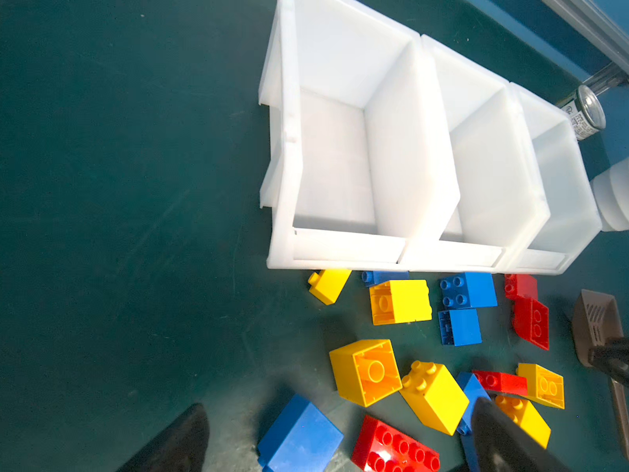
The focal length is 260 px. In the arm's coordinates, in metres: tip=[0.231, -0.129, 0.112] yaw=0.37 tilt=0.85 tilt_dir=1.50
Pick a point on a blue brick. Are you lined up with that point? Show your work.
Blue brick: pixel (299, 437)
Spot straight below the gripper: (271, 373)
Offset right in the picture ≈ 0.011 m
Offset up in the picture ≈ -0.031 m
Picture right, in the arm's axes = (cos(yaw), sin(yaw)) = (cos(0.37), sin(0.37)) = (0.932, 0.362)
Picture up, in the arm's axes = (-sin(yaw), cos(yaw)) = (-0.362, 0.932)
Move = offset right × picture right + offset up × picture up = 0.011 × (0.932, 0.362) + (-0.031) × (-0.362, 0.932) = (0.021, -0.025) m
New position = tip + move = (0.231, -0.129) + (0.021, -0.025) = (0.252, -0.154) m
Distance to move = √(0.021² + (-0.025)²) = 0.033 m
Lined up (within 0.02 m)? 0.033 ≥ 0.02, so no
